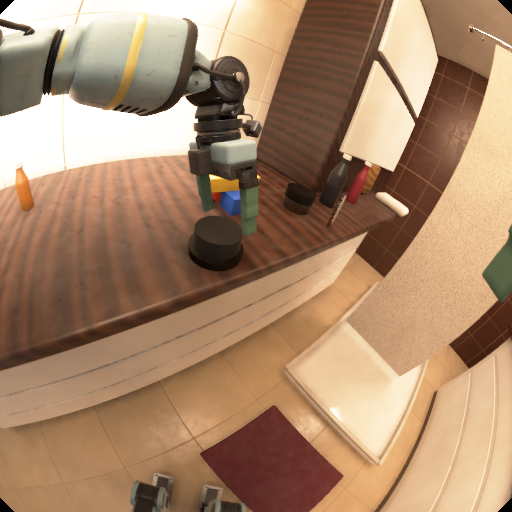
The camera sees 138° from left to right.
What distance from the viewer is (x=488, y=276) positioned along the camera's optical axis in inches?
2.46

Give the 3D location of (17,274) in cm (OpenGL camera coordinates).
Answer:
(-44.7, -3.5, -21.3)

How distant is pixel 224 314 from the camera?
761 mm

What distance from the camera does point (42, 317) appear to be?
0.195 meters

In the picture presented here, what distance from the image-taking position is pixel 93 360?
1.437 feet

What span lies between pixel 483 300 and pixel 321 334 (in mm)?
1108

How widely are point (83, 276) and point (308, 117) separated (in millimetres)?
922

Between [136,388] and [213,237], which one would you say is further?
[136,388]

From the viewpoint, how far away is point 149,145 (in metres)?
0.738

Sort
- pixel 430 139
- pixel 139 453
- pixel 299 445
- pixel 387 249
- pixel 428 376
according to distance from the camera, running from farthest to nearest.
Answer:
pixel 387 249 → pixel 430 139 → pixel 428 376 → pixel 299 445 → pixel 139 453

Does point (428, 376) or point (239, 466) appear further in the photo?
point (428, 376)

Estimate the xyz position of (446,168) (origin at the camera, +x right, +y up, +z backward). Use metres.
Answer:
(1.852, 0.851, -1.344)

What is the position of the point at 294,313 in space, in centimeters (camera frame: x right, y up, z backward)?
(28.1, -41.9, -149.2)

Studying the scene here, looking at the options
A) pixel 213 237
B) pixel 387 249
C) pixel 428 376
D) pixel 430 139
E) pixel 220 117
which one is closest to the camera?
pixel 220 117

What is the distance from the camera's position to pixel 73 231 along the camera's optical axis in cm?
33.8

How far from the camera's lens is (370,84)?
547 millimetres

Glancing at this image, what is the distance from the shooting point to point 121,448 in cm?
54.8

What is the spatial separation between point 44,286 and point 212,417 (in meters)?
0.973

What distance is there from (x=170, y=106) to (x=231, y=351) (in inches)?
47.84

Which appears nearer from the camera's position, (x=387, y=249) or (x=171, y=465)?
(x=171, y=465)

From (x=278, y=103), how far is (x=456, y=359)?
2975mm

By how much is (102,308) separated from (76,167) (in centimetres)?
68.4

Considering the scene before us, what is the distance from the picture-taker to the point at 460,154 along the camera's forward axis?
1175 mm
